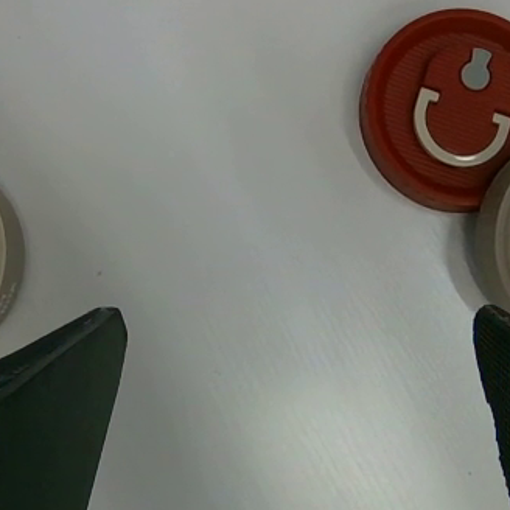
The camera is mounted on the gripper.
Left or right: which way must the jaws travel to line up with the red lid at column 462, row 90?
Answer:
Going by the photo, right.
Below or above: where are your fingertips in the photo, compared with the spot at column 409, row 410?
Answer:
The fingertips appear above the spot at column 409, row 410 in the photo.
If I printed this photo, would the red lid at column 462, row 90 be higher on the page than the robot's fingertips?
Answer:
Yes.
